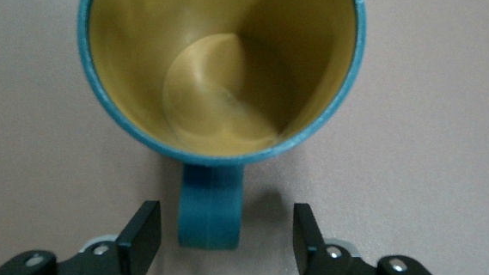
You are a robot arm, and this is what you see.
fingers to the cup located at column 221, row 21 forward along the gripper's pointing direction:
22 mm
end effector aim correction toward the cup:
left by 4 mm; up by 104 mm
